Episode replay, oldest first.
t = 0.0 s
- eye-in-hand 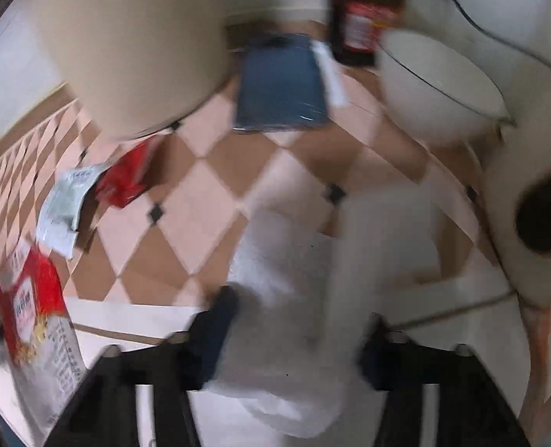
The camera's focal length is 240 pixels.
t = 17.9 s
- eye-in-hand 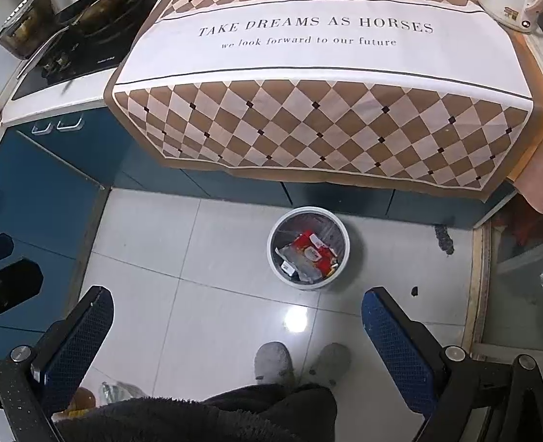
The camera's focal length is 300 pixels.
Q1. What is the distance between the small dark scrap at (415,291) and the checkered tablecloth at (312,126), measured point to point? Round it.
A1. 75 cm

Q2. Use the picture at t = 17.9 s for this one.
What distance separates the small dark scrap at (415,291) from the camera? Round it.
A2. 97 cm

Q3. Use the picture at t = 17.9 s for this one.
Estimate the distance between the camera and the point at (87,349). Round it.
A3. 9 cm

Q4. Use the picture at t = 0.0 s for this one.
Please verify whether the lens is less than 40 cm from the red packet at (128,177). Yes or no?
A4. yes

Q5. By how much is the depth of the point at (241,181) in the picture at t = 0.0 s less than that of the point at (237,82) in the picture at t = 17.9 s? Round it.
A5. 30 cm

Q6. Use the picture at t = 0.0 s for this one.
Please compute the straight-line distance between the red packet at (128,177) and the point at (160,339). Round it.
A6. 13 cm

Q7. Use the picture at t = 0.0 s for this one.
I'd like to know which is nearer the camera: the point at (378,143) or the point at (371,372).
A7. the point at (371,372)

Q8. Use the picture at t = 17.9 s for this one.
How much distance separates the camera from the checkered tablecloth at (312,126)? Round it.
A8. 54 cm

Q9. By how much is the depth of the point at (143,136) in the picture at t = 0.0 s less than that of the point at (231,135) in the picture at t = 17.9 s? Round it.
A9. 42 cm

